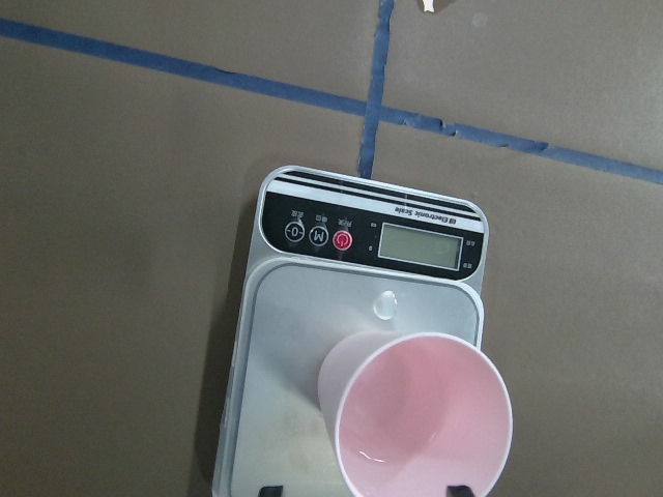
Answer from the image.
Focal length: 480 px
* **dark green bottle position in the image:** not visible
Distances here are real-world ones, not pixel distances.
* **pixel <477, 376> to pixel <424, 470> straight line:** 2.5 inches
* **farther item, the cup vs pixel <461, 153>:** pixel <461, 153>
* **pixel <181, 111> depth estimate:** 12.3 inches
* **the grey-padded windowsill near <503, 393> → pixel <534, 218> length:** not in this picture
